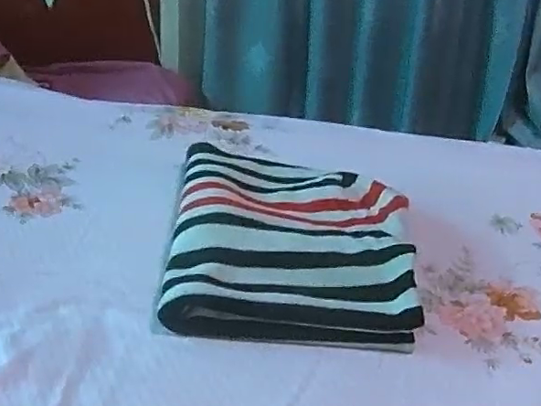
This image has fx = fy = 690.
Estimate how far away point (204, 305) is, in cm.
55.9
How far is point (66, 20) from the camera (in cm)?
193.5
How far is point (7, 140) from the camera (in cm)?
84.2
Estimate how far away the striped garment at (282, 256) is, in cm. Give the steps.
Real size ≈ 22.9 cm
Endpoints: (168, 234), (417, 283)
Apparent size = √((417 - 168)² + (283 - 234)²) = 254 px
Distance from the camera = focal length · real size / apparent size = 690 · 22.9 / 254 = 62.2 cm
